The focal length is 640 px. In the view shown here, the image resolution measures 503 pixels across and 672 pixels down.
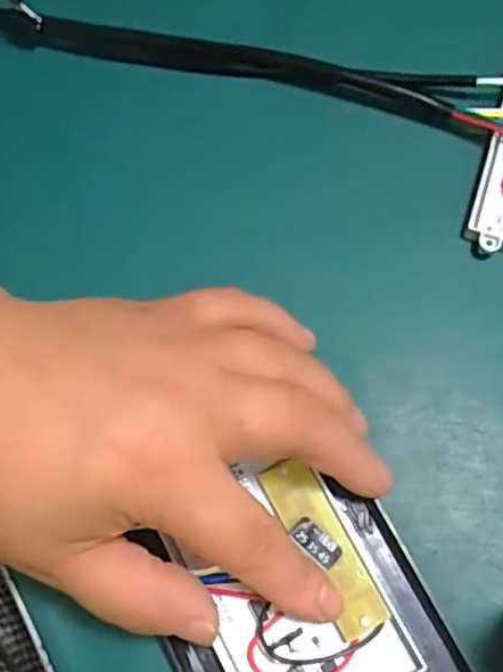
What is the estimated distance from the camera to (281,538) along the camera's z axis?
196 millimetres

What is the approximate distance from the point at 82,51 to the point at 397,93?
0.463 ft

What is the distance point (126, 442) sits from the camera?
0.581ft

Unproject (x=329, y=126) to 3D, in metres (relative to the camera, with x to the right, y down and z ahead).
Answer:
(0.037, -0.099, 0.309)

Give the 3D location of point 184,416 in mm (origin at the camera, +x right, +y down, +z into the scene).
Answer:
(-19, 24, 187)

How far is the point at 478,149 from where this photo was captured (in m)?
0.283

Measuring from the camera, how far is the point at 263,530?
0.192 meters

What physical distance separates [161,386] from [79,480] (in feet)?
0.117

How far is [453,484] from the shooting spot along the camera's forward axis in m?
0.233

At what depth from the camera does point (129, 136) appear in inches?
14.52

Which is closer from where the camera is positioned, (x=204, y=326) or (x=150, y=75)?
(x=204, y=326)

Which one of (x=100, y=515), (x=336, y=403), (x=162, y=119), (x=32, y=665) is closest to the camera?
(x=100, y=515)

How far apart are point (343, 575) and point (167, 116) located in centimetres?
24.4

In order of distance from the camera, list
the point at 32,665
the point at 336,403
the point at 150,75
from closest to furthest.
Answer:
the point at 336,403 < the point at 32,665 < the point at 150,75

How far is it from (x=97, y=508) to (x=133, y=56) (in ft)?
0.682

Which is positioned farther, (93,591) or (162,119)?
(162,119)

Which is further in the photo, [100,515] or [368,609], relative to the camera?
[368,609]

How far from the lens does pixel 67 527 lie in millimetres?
179

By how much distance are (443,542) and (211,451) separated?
10.3 centimetres

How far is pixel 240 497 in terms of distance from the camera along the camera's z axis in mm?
189

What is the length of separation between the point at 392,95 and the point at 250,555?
0.703 feet

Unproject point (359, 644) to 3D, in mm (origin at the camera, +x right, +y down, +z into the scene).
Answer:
(37, 106, 210)

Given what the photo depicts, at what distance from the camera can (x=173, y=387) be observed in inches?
7.56
